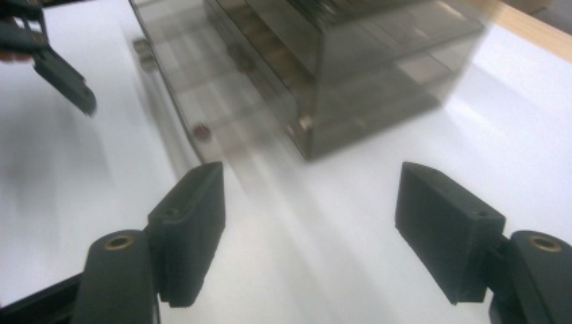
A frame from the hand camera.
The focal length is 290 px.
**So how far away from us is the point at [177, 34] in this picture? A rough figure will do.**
31 centimeters

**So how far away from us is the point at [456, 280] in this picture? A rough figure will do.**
7 centimeters

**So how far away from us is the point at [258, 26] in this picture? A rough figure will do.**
22 centimeters

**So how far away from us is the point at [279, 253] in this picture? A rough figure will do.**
17 centimeters

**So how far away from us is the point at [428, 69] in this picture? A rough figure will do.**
19 centimeters

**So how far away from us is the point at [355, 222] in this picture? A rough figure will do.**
19 centimeters

